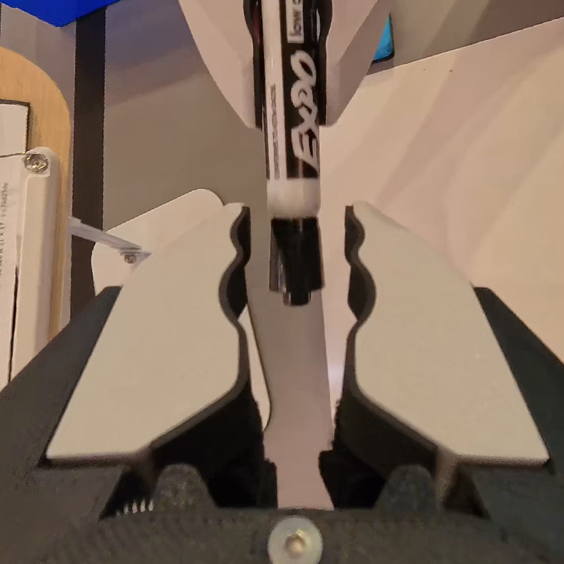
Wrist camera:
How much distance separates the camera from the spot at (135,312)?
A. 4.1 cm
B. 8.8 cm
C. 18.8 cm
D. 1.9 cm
B. 8.8 cm
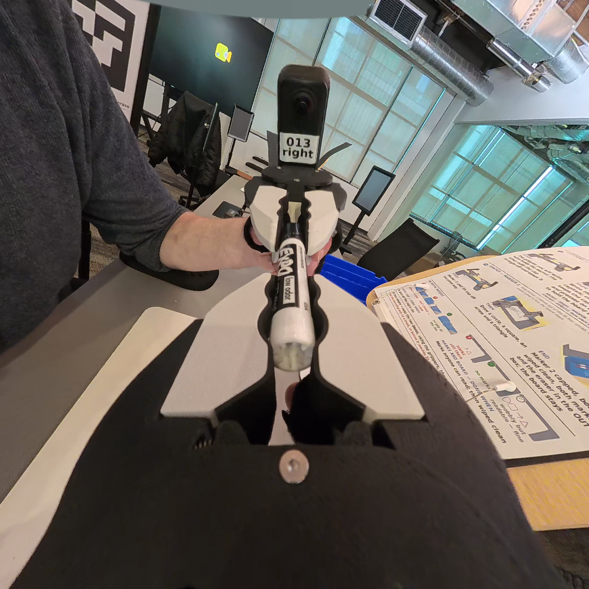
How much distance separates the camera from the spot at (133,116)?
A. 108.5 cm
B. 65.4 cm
B. 65.4 cm
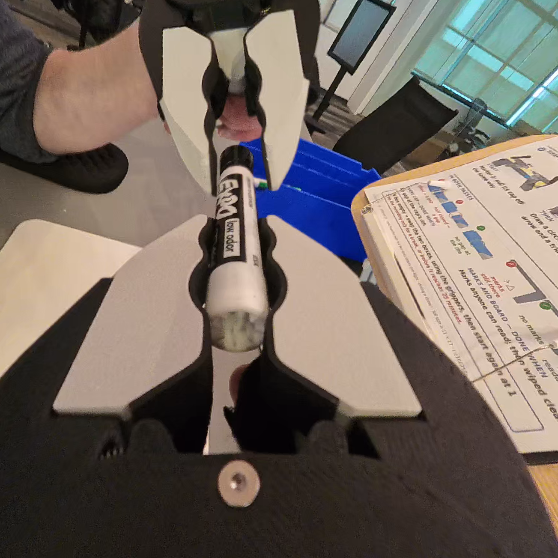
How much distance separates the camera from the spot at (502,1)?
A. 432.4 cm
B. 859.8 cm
A. 432.4 cm
